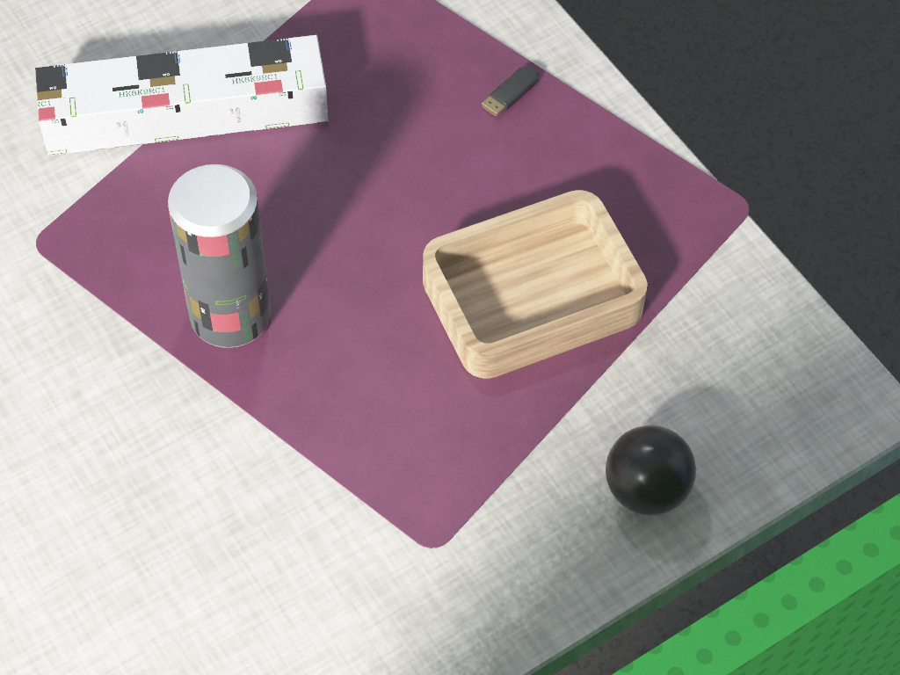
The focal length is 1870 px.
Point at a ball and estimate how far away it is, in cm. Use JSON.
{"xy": [650, 470], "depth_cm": 111.8}
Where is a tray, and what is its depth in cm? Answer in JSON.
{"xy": [533, 283], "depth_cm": 124.4}
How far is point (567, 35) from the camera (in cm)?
136.4
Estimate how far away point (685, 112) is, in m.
2.139
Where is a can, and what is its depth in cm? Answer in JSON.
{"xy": [221, 254], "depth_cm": 112.2}
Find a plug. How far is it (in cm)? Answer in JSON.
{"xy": [511, 90], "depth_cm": 132.2}
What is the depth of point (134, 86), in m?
1.280
